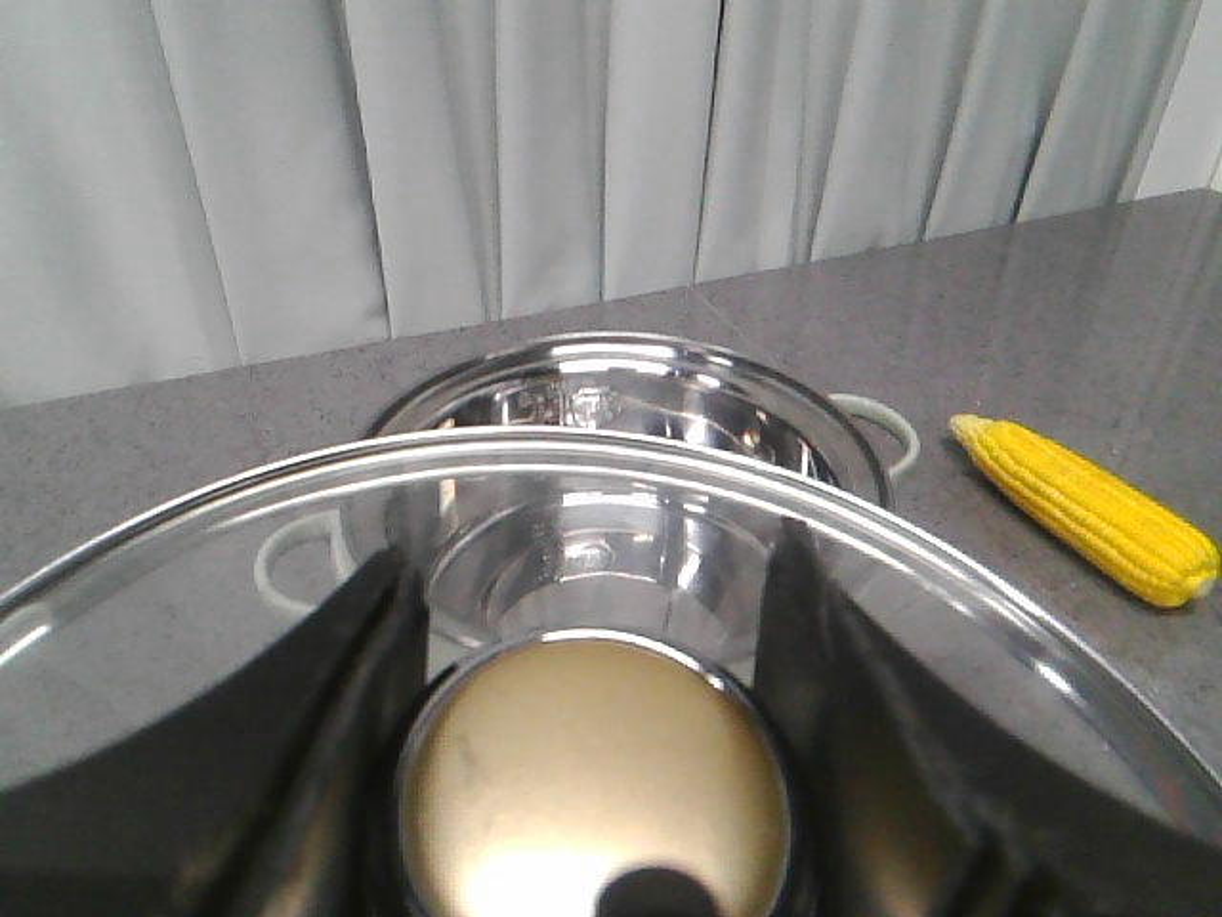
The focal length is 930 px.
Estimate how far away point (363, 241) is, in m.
0.72
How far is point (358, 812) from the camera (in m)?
0.09
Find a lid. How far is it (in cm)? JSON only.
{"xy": [149, 612], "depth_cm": 16.5}
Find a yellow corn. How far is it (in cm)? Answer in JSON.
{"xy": [1121, 530], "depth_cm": 52.7}
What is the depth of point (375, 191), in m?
0.69
